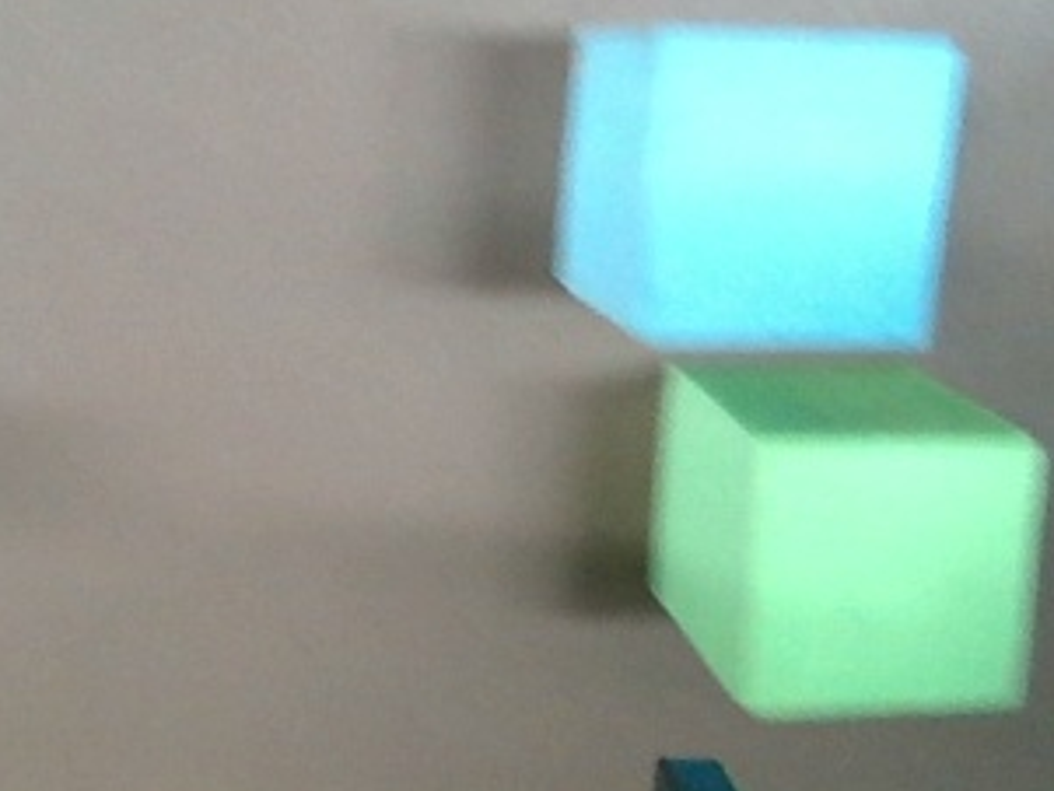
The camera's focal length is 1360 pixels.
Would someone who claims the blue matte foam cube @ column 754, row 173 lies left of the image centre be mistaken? Yes
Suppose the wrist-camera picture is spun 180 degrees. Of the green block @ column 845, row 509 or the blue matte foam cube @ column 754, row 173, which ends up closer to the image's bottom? The blue matte foam cube
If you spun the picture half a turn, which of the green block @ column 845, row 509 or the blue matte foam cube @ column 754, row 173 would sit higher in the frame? The green block
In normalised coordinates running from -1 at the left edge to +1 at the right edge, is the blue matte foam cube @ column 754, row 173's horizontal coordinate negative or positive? Positive
